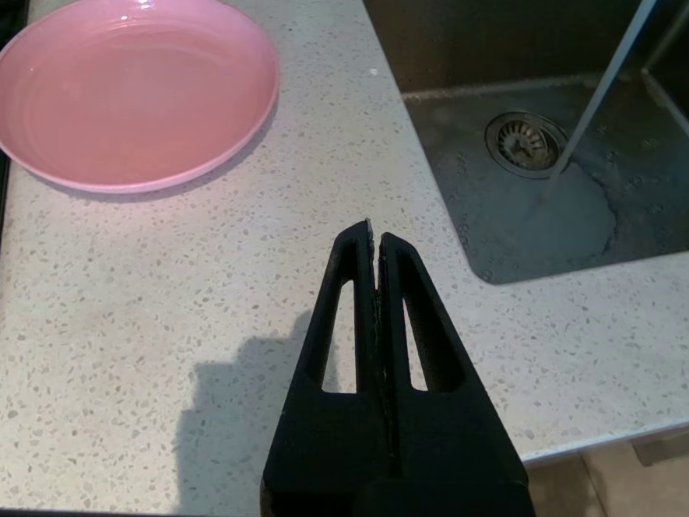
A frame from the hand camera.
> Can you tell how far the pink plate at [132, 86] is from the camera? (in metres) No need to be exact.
Its depth is about 0.37 metres.
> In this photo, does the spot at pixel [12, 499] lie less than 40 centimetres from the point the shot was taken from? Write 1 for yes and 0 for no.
1
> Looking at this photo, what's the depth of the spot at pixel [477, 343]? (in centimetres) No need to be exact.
Its depth is about 30 centimetres.
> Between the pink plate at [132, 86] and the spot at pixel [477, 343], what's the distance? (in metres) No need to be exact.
I'd say 0.30 metres.
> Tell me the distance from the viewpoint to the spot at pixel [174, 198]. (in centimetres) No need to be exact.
33 centimetres or so.
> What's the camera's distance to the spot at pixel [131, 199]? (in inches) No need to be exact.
Depth: 13 inches.
